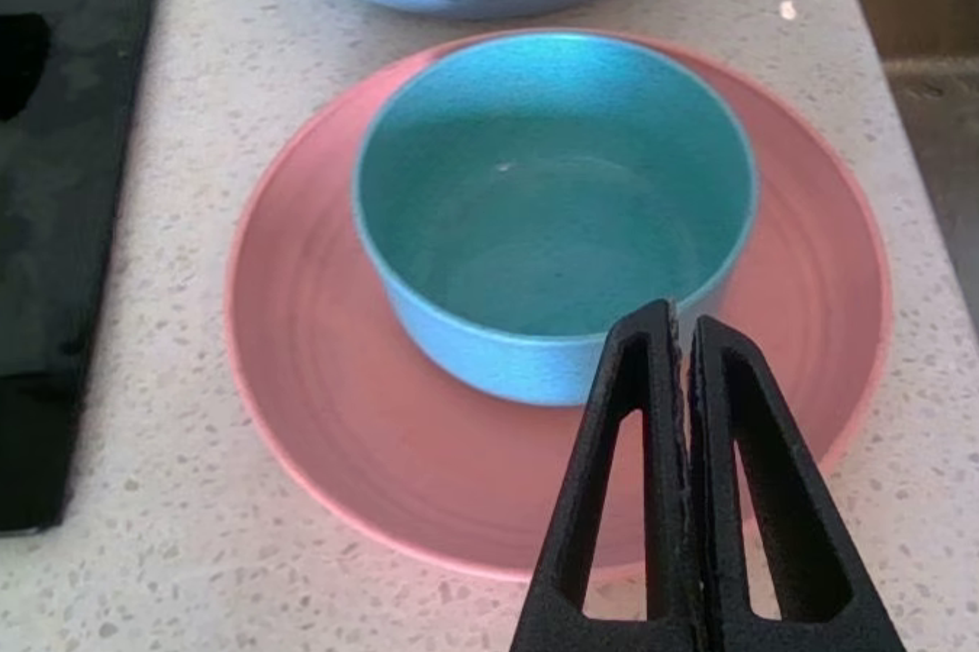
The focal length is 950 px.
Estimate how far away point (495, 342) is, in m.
0.25
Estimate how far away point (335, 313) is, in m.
0.30
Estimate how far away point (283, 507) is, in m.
0.28
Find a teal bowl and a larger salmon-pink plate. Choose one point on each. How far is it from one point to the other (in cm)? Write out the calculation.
Teal bowl: at (556, 177), depth ≈ 31.8 cm
Larger salmon-pink plate: at (434, 460), depth ≈ 28.1 cm
Gap in the image plane ≈ 9.9 cm
Depth gap = 31.8 - 28.1 = 3.7 cm
Distance = √(gap in the image plane² + depth gap²) = √(9.9² + 3.7²) = 10.6 cm
